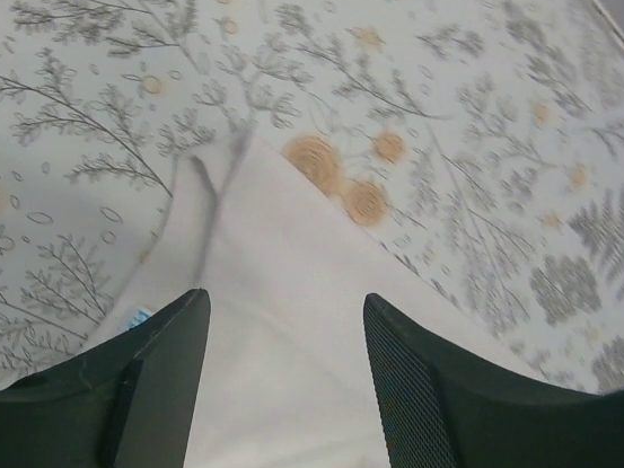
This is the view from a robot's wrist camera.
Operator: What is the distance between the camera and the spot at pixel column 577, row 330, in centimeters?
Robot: 34.0
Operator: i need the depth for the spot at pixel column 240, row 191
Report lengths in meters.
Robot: 0.241
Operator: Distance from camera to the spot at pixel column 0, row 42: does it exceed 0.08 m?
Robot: Yes
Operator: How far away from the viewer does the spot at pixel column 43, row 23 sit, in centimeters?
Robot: 20.6
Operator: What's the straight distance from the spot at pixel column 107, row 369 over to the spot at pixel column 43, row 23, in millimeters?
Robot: 201
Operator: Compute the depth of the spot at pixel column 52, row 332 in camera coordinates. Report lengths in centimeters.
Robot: 20.3
